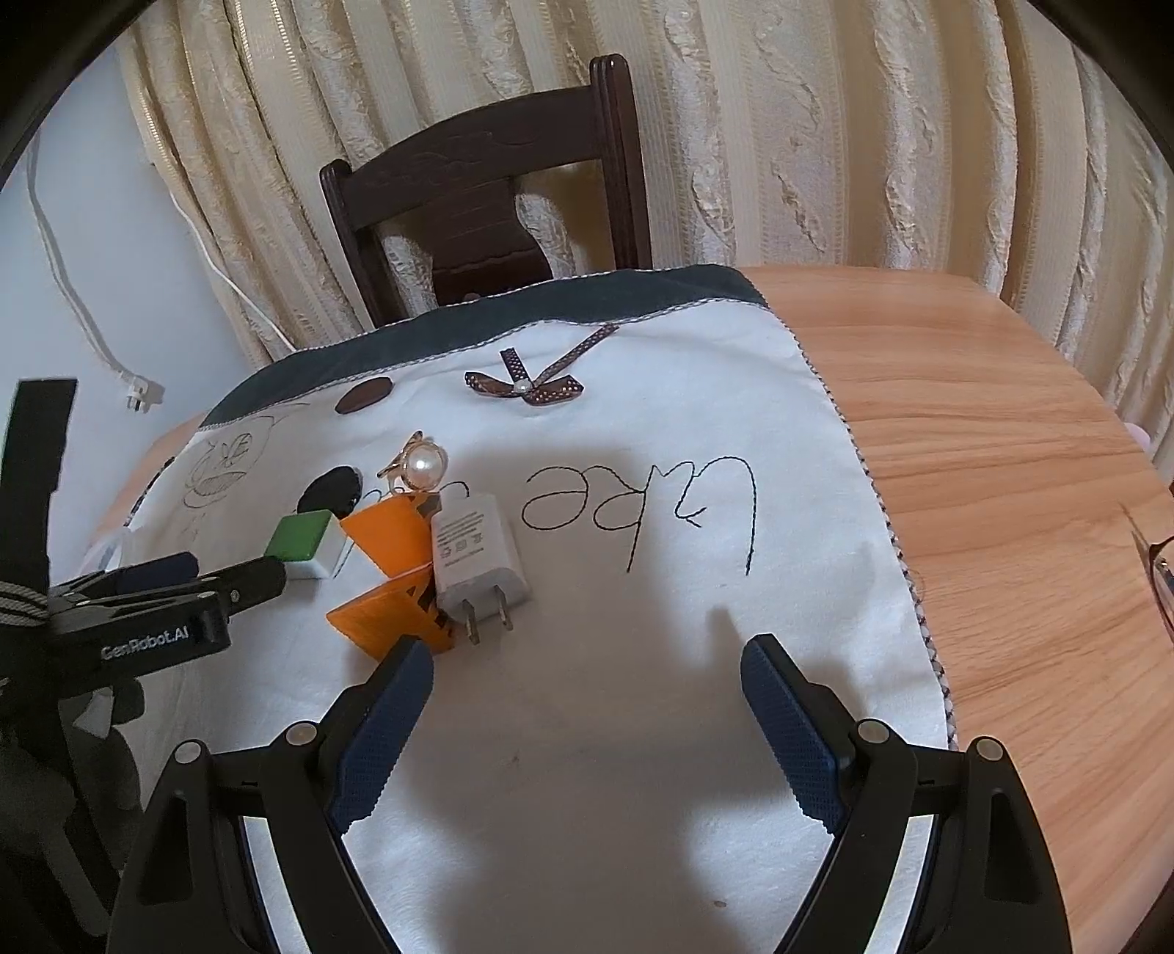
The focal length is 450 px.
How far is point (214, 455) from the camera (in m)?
0.32
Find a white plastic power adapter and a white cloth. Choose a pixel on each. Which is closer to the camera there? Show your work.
White plastic power adapter: pixel (475, 555), depth ≈ 14.8 cm
White cloth: pixel (588, 789), depth ≈ 10.9 cm
Comparison: 10.9 < 14.8
Closer to the camera: white cloth
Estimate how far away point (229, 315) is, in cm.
57.4
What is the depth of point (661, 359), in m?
0.24
